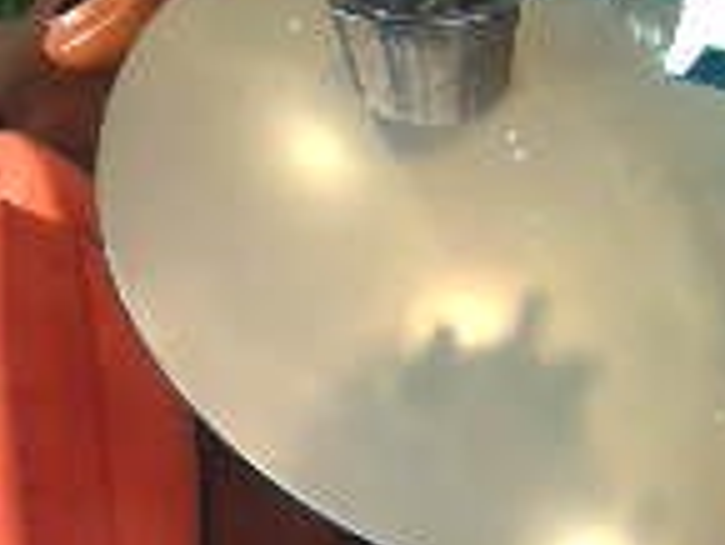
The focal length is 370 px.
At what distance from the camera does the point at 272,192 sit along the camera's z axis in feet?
0.929

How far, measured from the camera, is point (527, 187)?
25.7cm

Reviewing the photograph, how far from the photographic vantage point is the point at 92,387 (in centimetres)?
62.1

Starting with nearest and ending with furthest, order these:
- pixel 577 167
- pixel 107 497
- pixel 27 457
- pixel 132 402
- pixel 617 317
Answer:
pixel 617 317, pixel 577 167, pixel 27 457, pixel 107 497, pixel 132 402

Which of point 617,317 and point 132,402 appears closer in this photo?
point 617,317

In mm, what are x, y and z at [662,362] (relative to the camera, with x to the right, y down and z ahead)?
(194, 39, 205)

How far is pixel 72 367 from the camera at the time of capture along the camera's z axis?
23.42 inches

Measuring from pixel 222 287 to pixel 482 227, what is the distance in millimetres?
179

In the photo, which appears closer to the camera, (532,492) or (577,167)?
(532,492)

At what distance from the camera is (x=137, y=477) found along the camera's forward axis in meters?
0.640

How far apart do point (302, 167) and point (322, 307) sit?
110mm

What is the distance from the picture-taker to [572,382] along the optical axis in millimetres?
208

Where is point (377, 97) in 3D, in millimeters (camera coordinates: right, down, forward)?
(12, -127, 278)

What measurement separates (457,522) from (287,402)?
0.435 ft

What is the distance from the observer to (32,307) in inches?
21.95

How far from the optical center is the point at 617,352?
0.211 metres

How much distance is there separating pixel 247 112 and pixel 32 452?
2.037 ft

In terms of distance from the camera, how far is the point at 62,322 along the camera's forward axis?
0.613m

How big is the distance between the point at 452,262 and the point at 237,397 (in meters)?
0.166

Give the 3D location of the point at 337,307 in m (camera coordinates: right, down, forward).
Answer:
(-0.016, 0.022, 0.244)

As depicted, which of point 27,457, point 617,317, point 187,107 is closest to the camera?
point 617,317

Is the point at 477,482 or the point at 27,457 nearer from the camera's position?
the point at 477,482
